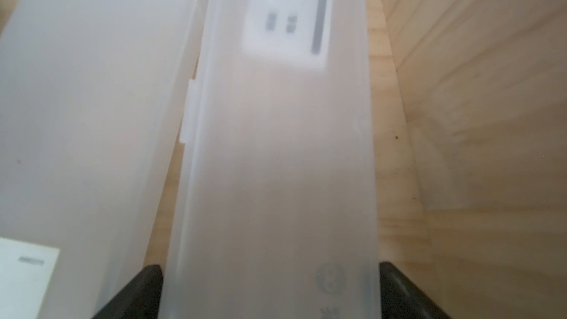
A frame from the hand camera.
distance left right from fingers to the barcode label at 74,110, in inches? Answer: Left: 2.8 inches
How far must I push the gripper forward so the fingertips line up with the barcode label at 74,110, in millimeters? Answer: 24 millimeters
